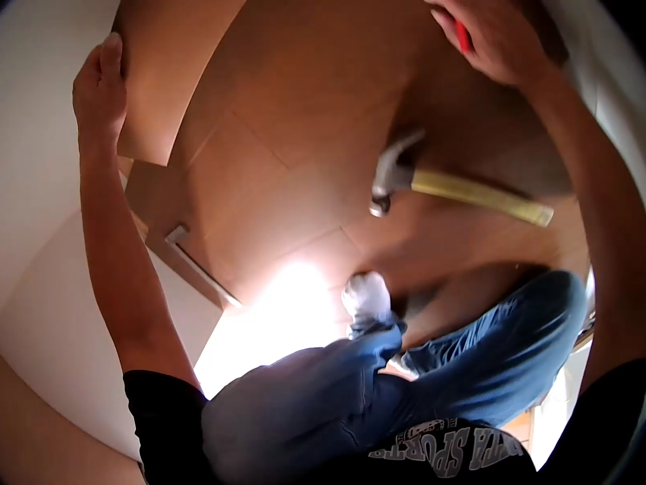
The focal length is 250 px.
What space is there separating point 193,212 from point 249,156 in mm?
210

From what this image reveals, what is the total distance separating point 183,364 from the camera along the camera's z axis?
0.241m

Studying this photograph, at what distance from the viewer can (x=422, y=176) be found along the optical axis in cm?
28.8

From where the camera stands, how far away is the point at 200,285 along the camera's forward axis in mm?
700

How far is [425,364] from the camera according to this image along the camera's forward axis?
1.903ft

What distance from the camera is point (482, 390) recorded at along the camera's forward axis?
0.273 m

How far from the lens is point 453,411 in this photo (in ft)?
0.887

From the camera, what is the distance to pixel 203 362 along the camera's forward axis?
63.4 centimetres

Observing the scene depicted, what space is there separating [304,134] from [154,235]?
54.7 centimetres

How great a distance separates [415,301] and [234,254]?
1.374ft

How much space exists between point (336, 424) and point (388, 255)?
0.294 meters

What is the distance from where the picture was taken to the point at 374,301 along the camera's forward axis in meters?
0.458

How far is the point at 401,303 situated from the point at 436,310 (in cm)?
8.5

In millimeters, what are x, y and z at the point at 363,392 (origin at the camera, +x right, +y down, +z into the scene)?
(51, 176, 255)

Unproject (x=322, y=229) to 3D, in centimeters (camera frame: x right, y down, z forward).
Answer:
(0.0, -2.2, 42.1)

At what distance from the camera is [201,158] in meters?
0.366

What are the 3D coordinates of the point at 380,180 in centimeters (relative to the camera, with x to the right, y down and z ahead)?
(7.2, -7.7, 29.7)
